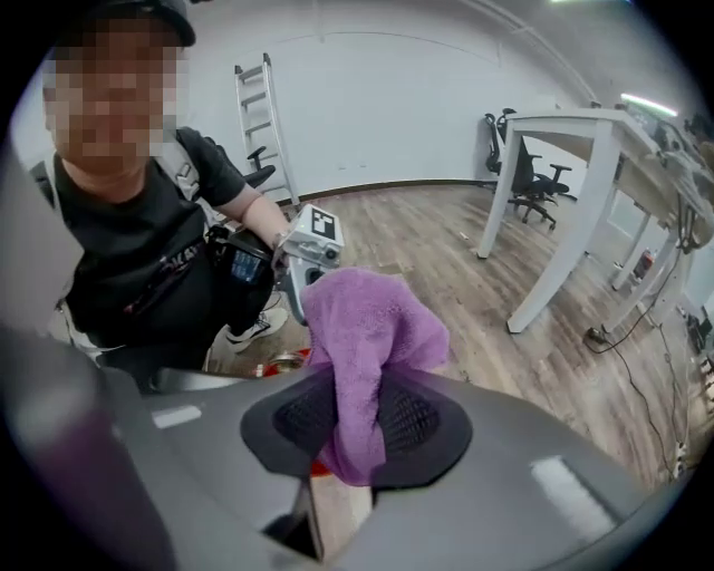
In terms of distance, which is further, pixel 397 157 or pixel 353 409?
pixel 397 157

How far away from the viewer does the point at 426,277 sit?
79.3 centimetres

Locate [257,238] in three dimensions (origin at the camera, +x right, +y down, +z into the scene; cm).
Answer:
(-23.6, -10.1, 34.1)

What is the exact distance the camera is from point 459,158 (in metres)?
1.91

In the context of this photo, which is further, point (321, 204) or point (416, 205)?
point (321, 204)

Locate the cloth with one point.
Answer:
[363, 336]

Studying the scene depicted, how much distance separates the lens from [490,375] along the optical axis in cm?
43.0

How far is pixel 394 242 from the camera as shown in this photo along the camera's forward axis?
3.468 feet

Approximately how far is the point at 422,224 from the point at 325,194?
58.49 inches

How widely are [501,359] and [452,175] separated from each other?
8.564ft

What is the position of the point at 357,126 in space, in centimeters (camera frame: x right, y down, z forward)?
(-4.7, -185.0, 157.6)

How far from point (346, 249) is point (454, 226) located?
2.743 feet

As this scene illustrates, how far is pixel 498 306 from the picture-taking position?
2.001 ft

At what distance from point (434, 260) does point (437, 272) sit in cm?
10.5

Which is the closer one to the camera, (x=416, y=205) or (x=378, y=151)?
(x=416, y=205)

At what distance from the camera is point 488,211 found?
1.38 metres

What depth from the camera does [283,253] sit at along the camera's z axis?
0.803 feet

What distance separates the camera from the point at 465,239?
3.323ft

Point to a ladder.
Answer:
(252,110)
